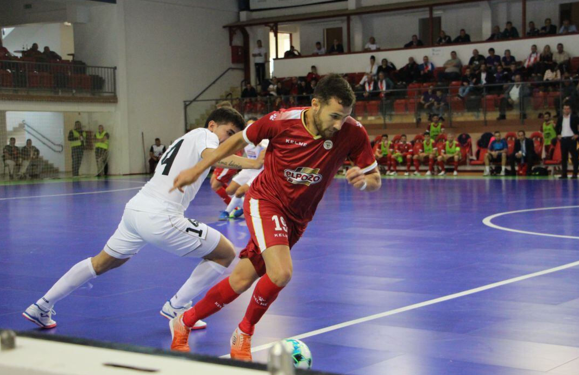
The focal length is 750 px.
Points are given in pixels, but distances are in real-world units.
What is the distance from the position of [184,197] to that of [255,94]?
27.2 m

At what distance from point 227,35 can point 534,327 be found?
32.6m

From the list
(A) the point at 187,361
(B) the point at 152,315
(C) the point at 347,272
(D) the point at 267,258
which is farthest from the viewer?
(C) the point at 347,272

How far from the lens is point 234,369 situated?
1659mm

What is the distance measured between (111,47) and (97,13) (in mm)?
1571

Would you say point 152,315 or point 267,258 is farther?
point 152,315

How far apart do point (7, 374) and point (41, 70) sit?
1144 inches

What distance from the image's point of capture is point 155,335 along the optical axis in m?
5.51

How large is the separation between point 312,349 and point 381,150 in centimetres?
2158

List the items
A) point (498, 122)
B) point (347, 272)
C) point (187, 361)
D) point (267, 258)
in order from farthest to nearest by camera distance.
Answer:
point (498, 122), point (347, 272), point (267, 258), point (187, 361)

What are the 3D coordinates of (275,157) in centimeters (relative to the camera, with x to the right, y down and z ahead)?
(-9, -20, 500)

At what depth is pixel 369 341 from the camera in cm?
520

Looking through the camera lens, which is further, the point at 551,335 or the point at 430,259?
the point at 430,259

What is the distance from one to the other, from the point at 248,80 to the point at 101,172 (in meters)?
9.40

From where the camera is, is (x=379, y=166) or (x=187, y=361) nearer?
(x=187, y=361)

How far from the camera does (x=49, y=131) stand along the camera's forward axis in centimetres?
3099

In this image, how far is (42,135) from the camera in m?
30.8

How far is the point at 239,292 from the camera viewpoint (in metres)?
4.94

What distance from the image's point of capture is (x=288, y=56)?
3453cm

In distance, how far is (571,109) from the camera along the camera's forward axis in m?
22.2

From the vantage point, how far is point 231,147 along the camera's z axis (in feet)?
15.3

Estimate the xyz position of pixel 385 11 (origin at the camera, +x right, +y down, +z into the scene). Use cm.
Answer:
(423, -773, 3284)

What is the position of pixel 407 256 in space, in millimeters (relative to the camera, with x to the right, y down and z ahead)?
(1424, 838, 9012)
